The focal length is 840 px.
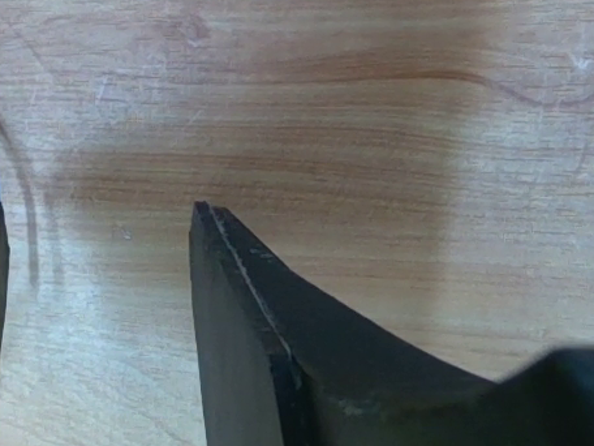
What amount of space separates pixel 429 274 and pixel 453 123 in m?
0.026

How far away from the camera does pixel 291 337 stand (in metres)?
0.090

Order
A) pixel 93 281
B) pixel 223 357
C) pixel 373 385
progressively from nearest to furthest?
pixel 373 385
pixel 223 357
pixel 93 281

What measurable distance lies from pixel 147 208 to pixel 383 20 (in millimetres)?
54

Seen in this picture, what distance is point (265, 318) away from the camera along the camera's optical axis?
3.73 inches

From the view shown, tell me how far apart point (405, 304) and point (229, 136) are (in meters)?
0.042

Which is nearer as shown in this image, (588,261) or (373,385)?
(373,385)

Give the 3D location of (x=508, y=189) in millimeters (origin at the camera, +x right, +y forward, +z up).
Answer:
(33, 148, 6)

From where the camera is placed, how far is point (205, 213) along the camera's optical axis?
0.138 meters

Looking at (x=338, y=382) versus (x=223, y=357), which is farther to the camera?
(x=223, y=357)

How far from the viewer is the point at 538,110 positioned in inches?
5.65

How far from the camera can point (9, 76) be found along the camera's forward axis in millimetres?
153

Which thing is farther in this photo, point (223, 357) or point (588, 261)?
point (588, 261)

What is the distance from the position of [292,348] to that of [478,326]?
7.4 cm

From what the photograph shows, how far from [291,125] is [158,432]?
67 millimetres

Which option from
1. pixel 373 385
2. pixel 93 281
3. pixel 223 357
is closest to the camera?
pixel 373 385

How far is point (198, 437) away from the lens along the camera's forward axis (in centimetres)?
16.8

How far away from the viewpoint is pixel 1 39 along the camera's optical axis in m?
0.152

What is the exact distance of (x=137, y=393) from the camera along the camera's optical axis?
0.551 ft

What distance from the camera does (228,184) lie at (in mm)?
154

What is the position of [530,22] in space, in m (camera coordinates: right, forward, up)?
(0.035, 0.140, 0.032)

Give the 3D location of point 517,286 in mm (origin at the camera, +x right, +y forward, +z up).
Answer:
(35, 152, -10)
